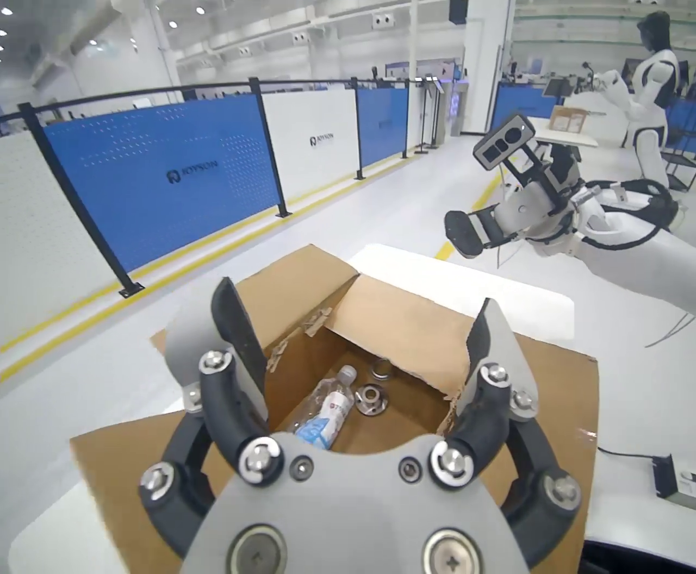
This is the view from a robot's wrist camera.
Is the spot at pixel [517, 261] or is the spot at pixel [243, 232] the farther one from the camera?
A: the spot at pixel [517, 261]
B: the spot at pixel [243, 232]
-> B
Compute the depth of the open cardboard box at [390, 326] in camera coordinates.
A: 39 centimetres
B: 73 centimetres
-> A
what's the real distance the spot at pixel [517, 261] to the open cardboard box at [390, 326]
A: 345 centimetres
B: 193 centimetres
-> B
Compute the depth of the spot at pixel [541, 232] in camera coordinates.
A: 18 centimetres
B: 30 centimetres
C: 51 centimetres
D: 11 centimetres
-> B
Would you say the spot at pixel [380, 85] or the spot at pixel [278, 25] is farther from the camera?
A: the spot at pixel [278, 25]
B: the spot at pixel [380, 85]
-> A
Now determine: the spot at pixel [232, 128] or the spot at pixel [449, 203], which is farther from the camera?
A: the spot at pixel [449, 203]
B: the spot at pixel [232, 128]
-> A
